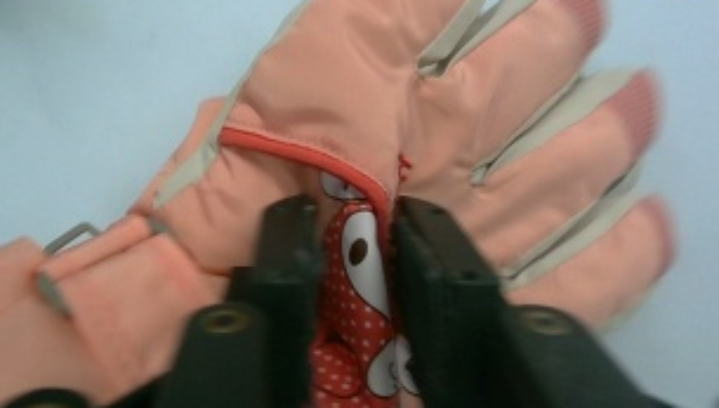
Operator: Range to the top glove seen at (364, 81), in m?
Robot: About 0.113 m from the camera.
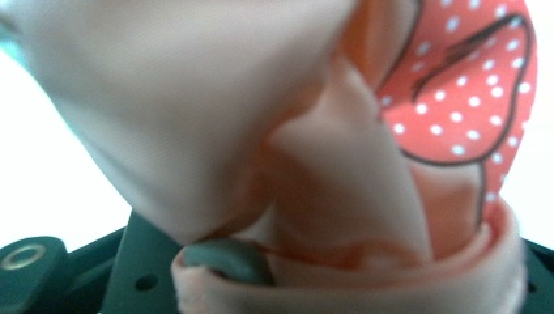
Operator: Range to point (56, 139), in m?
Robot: About 0.307 m from the camera.
